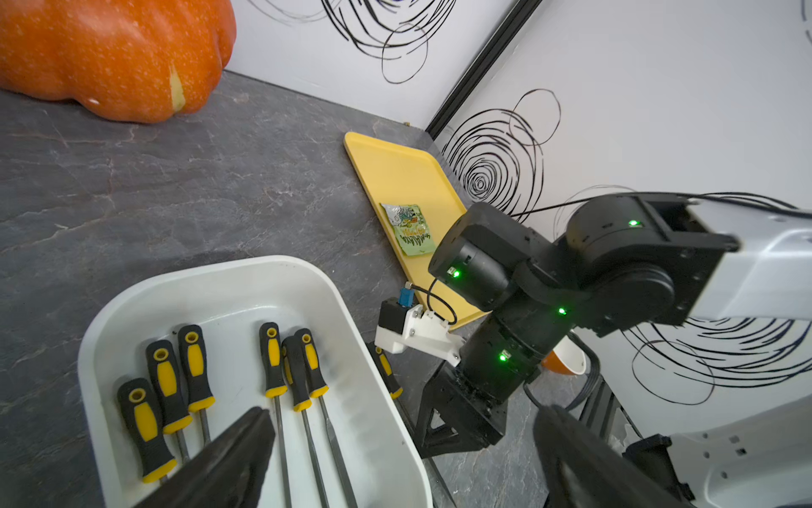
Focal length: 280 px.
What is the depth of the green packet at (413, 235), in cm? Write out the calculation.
Physical size ≈ 9.1 cm
Endpoints: (400, 205), (422, 254)
Size in the image = √((422 − 400)² + (254 − 205)²) = 54 px
Depth = focal length × physical size ÷ size in the image = 280 × 9.1 ÷ 54 = 47.2 cm
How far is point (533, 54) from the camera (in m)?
0.669
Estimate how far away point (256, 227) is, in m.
0.327
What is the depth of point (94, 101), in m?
0.246
